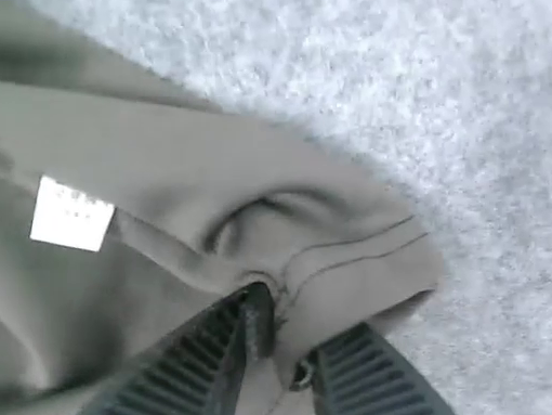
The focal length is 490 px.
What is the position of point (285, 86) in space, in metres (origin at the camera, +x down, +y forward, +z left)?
(-0.034, 0.136, -0.003)

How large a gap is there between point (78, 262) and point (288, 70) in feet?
0.250

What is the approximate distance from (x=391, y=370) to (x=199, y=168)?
0.215 ft

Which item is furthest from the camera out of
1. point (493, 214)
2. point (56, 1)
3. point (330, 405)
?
point (493, 214)

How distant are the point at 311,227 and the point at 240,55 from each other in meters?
0.050

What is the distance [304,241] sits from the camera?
127mm

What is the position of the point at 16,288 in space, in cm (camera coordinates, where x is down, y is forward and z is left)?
(2.1, 12.8, 6.6)

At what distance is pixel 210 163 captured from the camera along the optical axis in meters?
0.123

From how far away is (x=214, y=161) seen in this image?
0.123 meters

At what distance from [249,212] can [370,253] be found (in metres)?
0.034

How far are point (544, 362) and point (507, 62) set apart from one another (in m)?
0.104

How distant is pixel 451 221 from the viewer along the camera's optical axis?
0.495ft

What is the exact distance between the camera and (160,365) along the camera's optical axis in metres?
0.097

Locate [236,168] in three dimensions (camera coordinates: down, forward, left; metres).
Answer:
(-0.010, 0.123, 0.010)

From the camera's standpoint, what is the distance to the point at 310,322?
4.58 inches

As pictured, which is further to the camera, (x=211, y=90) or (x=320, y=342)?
(x=211, y=90)

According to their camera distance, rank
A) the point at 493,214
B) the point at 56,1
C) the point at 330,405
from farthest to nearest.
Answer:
1. the point at 493,214
2. the point at 56,1
3. the point at 330,405

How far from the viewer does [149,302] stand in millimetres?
137

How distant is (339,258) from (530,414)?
0.354 feet

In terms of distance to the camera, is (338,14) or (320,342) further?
(338,14)

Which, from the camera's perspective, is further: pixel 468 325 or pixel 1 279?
pixel 468 325

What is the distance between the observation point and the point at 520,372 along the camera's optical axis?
166mm

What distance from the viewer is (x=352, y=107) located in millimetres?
140
